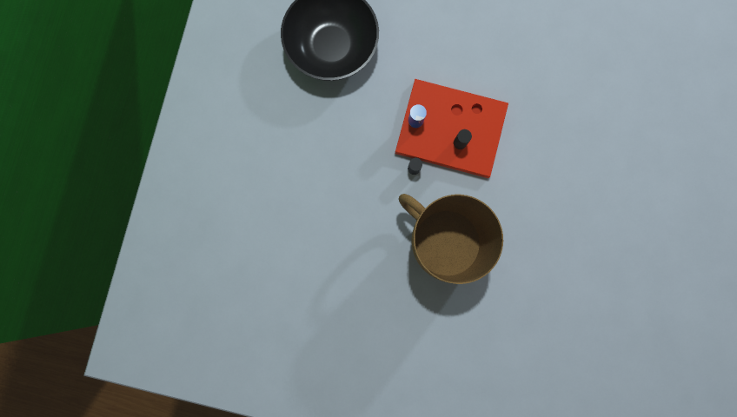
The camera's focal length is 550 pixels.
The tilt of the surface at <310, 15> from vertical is 47 deg.
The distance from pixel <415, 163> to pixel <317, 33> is 223 millimeters.
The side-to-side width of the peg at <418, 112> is 20 millimeters.
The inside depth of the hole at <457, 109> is 8 millimeters.
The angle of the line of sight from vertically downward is 7 deg.
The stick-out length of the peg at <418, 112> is 35 millimeters.
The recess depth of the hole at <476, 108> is 10 millimeters.
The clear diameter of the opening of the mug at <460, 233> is 96 millimeters.
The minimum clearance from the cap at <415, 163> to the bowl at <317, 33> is 129 millimeters.
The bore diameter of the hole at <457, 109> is 15 millimeters.
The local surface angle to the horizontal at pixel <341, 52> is 0 deg.
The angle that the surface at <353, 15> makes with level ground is 44 deg.
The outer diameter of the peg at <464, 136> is 17 millimeters.
